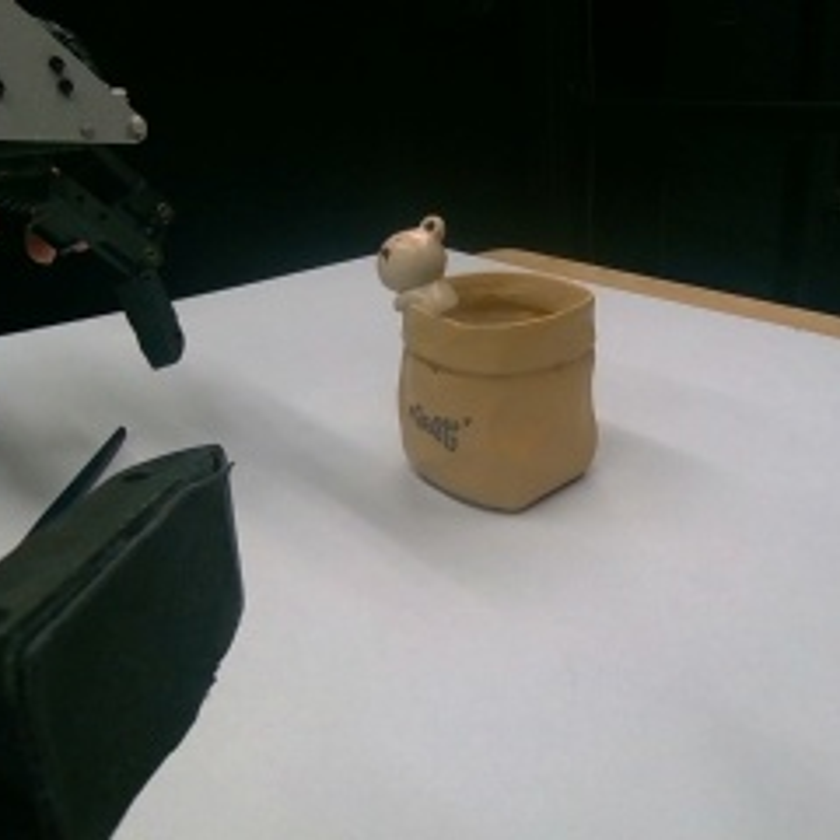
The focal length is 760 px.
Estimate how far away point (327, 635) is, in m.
0.241
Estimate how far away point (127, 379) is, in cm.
45.2
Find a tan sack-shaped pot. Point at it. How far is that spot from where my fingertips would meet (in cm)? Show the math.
Where the fingertips would meet: at (584, 463), depth ≈ 11.2 cm
Tan sack-shaped pot: at (495, 358), depth ≈ 27.3 cm
Ahead = object depth − fingertip depth = 27.3 − 11.2 = 16.1 cm
Right of the fingertips ≈ -1.9 cm
Down from the fingertips ≈ -2.8 cm
Total distance = √(ahead² + right² + down²) = √(16.1² + (-1.9)² + (-2.8)²) = 16.5 cm
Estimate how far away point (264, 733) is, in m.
0.206
